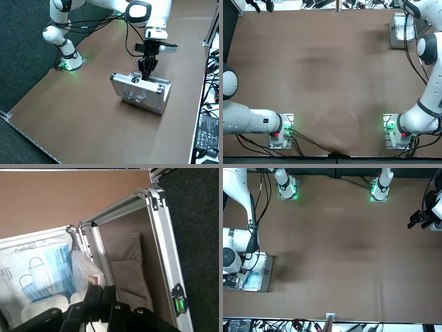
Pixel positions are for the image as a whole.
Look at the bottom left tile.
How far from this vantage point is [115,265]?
0.25 metres

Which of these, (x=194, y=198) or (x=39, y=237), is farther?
(x=194, y=198)

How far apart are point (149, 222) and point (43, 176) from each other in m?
0.32

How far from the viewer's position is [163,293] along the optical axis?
170 mm

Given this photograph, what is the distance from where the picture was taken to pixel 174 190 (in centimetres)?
58.6

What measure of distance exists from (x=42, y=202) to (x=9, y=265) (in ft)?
0.62

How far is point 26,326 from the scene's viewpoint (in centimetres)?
8.1

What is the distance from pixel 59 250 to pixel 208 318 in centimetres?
74.3

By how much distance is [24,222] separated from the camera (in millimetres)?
310

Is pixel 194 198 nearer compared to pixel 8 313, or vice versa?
pixel 8 313

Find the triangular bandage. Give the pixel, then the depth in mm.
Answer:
[39,310], 235 mm

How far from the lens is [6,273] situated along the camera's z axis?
0.21 metres

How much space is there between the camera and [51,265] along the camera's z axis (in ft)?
0.80

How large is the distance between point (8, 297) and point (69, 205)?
26.1 cm

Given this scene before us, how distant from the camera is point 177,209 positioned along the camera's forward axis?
1.960 ft

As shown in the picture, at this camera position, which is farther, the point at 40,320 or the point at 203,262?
the point at 203,262

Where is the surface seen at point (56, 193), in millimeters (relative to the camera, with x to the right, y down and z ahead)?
(-144, -154, 351)

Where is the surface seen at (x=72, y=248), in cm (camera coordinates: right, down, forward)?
(-7.9, -0.7, 27.0)
